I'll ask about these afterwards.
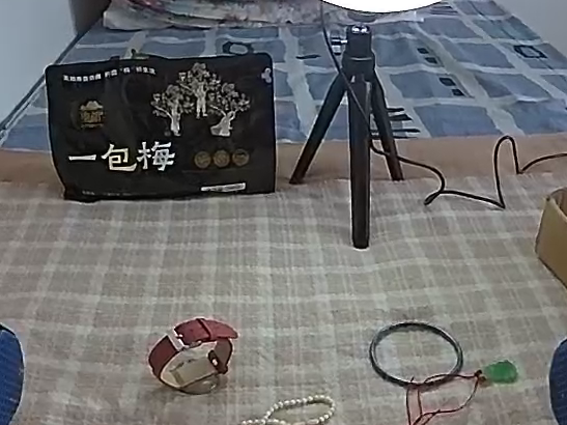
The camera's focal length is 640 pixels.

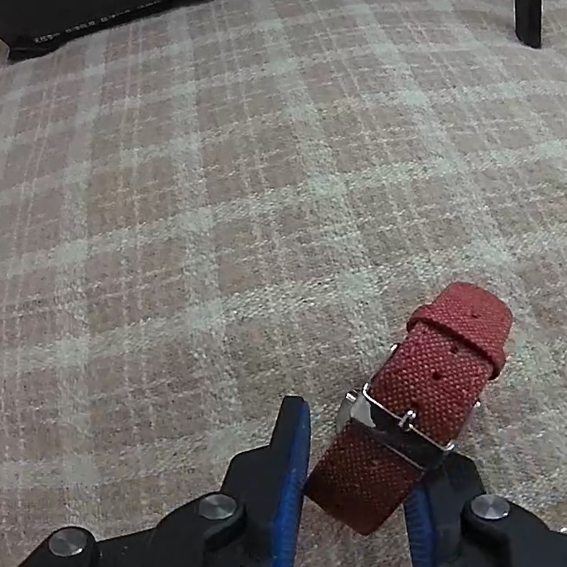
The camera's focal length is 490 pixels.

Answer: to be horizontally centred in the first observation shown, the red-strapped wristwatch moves right.
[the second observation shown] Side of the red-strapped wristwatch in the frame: right.
